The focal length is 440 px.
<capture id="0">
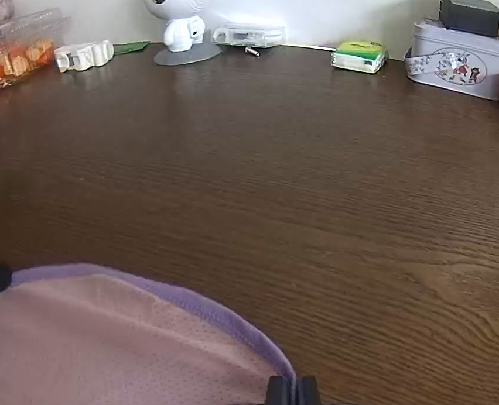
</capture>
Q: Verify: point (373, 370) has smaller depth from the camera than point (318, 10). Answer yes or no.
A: yes
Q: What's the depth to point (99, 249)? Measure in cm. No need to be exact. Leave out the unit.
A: 25
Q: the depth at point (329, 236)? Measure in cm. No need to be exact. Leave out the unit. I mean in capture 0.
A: 24
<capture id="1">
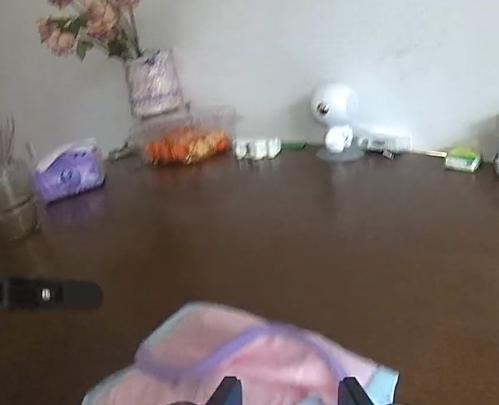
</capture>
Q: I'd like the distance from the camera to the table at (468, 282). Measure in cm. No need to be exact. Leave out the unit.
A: 35
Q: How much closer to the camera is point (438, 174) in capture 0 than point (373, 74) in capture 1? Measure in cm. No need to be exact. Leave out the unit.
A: 46
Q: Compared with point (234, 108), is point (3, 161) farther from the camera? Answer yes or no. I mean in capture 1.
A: yes
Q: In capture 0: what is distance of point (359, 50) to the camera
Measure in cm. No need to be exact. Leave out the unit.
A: 46
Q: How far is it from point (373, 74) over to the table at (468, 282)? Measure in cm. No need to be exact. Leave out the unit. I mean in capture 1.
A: 50
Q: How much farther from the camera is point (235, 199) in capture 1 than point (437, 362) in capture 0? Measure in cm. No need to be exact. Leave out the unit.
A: 48
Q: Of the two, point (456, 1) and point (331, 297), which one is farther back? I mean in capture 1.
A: point (456, 1)
